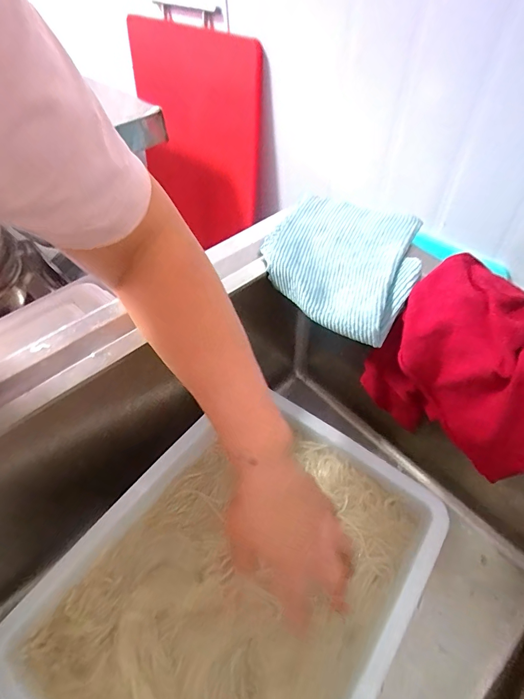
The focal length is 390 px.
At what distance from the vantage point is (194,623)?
35.6 cm

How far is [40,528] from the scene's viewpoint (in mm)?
483

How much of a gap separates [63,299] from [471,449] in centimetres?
108.7

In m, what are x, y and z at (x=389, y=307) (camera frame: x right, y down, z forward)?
(0.122, -0.040, 0.368)

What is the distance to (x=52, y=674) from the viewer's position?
0.332 metres

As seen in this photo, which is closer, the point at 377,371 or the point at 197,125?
the point at 377,371

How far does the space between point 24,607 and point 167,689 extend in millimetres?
151

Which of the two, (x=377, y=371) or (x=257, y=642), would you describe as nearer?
(x=257, y=642)

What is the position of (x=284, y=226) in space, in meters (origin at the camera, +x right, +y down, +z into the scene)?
(0.026, -0.141, 0.444)

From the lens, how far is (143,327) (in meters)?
0.294

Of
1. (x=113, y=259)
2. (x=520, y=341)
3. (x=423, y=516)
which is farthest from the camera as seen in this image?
(x=423, y=516)

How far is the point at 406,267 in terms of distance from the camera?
1.229 ft

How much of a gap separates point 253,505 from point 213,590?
0.156 metres

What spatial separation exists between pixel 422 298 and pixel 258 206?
585 millimetres

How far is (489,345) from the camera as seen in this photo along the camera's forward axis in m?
0.325

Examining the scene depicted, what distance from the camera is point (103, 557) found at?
1.289 ft

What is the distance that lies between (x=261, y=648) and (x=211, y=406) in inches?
9.14

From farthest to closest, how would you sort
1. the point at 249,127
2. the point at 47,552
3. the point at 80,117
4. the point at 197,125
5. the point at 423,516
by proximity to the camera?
the point at 197,125, the point at 249,127, the point at 47,552, the point at 423,516, the point at 80,117

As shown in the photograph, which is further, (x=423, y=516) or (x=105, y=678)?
(x=423, y=516)

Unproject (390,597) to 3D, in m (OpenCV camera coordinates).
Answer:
(0.120, 0.231, 0.360)

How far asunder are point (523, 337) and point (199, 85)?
794 mm

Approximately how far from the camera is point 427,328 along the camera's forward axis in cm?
34.9

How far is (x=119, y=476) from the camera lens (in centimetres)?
53.6
